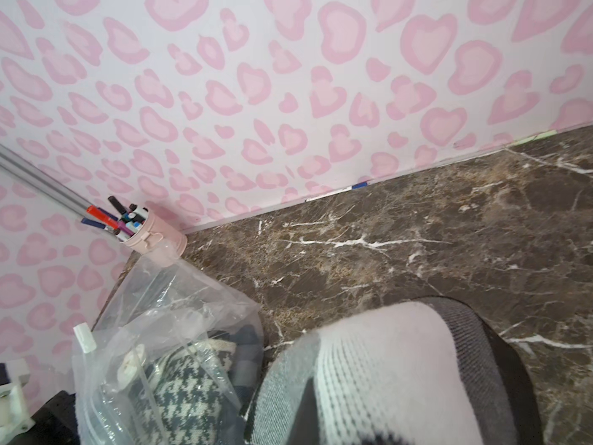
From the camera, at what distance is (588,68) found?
355 mm

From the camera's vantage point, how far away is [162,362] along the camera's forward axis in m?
0.419

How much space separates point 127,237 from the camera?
2.233 feet

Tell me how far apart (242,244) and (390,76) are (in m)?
0.431

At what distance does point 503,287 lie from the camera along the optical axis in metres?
0.330

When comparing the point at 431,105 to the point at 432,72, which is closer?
the point at 432,72

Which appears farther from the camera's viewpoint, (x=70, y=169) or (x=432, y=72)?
(x=70, y=169)

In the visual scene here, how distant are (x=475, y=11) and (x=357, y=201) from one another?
0.309 m

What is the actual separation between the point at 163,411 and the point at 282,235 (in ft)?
1.091

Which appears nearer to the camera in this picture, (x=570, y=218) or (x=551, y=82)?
(x=570, y=218)

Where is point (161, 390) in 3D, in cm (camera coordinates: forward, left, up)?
(40.0, 18.1, -21.4)

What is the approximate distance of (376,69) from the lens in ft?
1.390

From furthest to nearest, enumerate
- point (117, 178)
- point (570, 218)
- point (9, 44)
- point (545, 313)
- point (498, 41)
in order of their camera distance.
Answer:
point (117, 178) > point (9, 44) > point (498, 41) > point (570, 218) > point (545, 313)

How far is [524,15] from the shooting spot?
1.096ft

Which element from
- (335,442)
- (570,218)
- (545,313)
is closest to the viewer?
(335,442)

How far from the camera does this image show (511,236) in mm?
357

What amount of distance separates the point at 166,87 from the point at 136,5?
0.365 ft

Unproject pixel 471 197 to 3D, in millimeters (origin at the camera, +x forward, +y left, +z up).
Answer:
(420, -278, 38)

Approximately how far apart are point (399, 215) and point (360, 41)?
25.4 centimetres

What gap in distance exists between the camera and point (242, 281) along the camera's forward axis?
0.586m

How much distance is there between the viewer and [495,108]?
0.422m

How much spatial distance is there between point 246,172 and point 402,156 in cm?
33.0

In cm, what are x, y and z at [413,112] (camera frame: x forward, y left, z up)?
(45.8, -19.7, 17.0)
